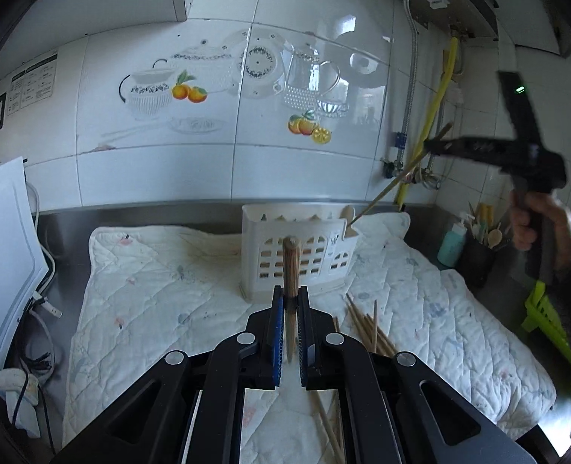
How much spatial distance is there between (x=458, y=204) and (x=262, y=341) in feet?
2.502

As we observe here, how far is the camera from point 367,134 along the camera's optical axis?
1.586 ft

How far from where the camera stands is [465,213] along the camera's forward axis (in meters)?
0.506

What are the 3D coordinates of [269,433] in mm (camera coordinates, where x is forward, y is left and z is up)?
(172, 18, -208)

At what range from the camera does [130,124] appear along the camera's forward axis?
12.41 inches

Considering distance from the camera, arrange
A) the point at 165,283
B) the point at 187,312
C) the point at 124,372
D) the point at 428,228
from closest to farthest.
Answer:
1. the point at 124,372
2. the point at 187,312
3. the point at 165,283
4. the point at 428,228

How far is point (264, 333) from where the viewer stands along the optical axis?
0.085 meters

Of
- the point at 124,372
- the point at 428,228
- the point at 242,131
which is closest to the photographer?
the point at 124,372

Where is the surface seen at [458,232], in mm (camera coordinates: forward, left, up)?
(518, -484, -1)

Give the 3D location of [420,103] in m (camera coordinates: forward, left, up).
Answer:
(0.484, -0.367, 0.354)

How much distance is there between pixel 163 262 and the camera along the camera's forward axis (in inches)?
15.72

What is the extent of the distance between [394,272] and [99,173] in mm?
656

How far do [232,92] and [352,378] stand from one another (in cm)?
43.6

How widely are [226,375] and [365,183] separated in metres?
0.553

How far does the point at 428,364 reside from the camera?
10.05 inches

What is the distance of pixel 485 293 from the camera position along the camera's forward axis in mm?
437

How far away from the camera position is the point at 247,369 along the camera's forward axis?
69 millimetres

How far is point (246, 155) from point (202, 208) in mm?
130

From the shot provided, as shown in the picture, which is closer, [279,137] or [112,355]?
[112,355]

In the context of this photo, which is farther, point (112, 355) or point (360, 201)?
point (360, 201)

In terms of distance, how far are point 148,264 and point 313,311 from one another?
1.310 ft

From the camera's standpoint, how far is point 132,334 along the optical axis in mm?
249

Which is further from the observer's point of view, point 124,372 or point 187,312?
point 187,312
